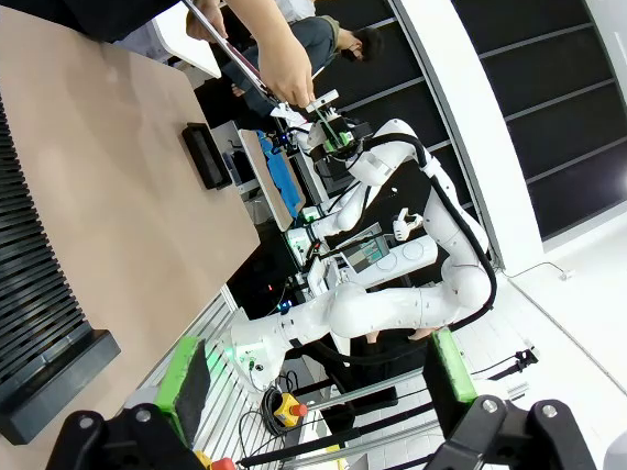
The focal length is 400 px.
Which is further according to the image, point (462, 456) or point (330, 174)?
point (330, 174)

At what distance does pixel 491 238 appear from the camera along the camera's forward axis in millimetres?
4788

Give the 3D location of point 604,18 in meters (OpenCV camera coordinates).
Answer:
(3.975, -2.970, 3.794)

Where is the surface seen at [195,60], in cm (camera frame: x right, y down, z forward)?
(-43.8, -64.1, 132.9)

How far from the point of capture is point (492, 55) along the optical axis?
14.249ft

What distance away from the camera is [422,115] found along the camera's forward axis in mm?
4707

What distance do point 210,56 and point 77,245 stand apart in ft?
4.421

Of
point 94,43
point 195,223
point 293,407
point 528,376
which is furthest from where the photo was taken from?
point 528,376

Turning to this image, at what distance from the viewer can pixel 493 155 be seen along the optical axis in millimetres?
4404

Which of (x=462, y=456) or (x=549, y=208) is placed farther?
(x=549, y=208)

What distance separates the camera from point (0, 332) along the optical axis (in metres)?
0.274

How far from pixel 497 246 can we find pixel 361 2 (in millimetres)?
3548

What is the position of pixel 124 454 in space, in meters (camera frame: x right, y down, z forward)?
(-0.053, 0.061, 0.090)

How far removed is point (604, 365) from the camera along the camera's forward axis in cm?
254.8

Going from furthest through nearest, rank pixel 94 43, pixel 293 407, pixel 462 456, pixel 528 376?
pixel 528 376 > pixel 293 407 > pixel 94 43 > pixel 462 456

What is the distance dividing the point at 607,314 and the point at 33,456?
420.6 centimetres

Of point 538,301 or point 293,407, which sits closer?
point 293,407

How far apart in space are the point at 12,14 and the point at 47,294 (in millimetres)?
441

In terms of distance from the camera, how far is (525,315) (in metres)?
3.876

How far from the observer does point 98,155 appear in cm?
57.2

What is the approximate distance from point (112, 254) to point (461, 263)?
78.7 centimetres

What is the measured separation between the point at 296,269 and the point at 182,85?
1.253 metres

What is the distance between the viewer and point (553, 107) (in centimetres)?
442.8
